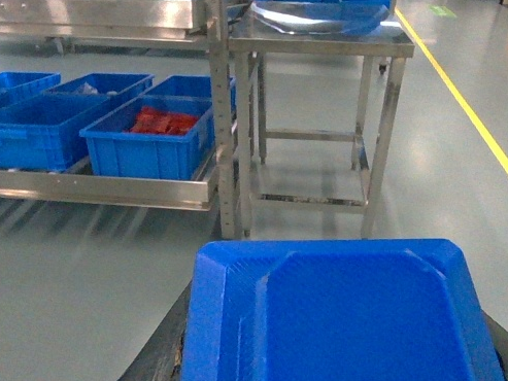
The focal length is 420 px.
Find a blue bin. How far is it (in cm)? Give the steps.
Pixel: (313, 331)
Edge pixels: (187, 332), (487, 332)
Span in pixels = 487 − 187 = 300 px
Physical span ≈ 4.8 cm
Depth = focal length × physical span / span in pixels = 420 × 4.8 / 300 = 6.7 cm
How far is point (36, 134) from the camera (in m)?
1.34
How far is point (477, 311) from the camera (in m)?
0.07
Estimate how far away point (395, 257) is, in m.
0.07
